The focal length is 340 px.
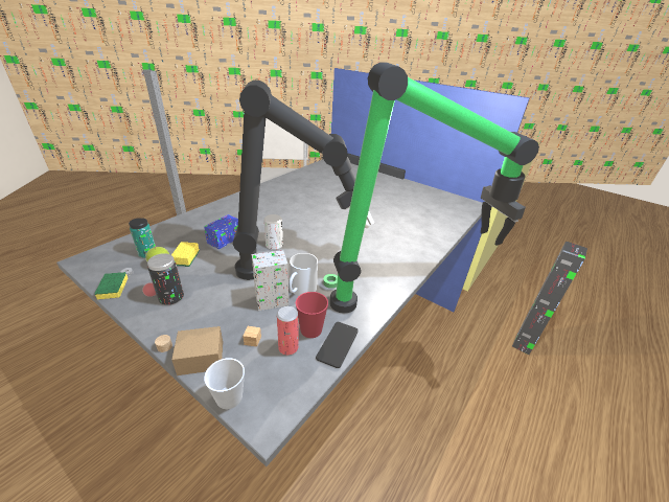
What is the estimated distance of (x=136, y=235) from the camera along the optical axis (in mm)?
1151

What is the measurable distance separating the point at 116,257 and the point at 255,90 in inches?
31.80

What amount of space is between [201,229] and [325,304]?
728 millimetres

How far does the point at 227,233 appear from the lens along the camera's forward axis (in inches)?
50.64

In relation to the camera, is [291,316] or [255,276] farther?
[255,276]

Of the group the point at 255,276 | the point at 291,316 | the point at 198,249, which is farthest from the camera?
the point at 198,249

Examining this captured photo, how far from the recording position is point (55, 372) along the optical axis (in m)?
1.655

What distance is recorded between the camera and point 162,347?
2.873 ft

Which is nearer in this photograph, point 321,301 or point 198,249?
point 321,301

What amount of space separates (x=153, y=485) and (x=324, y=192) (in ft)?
4.670

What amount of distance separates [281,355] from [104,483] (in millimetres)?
1026

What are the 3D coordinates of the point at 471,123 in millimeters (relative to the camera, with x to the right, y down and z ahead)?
(319, -295, 788)

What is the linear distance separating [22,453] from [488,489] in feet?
6.098

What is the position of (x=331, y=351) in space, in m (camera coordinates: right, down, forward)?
(-0.007, 0.269, 0.906)

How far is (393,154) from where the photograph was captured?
1944 millimetres

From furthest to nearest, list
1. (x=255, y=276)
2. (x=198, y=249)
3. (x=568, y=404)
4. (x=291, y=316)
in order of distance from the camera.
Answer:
1. (x=568, y=404)
2. (x=198, y=249)
3. (x=255, y=276)
4. (x=291, y=316)

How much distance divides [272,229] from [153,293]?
1.436 ft

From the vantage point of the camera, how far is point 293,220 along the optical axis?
1.494 meters

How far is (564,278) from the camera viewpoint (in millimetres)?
1619

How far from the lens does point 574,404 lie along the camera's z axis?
5.488ft

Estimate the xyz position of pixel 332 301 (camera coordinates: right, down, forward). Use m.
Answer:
(-0.005, 0.154, 1.032)

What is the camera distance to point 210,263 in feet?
3.964
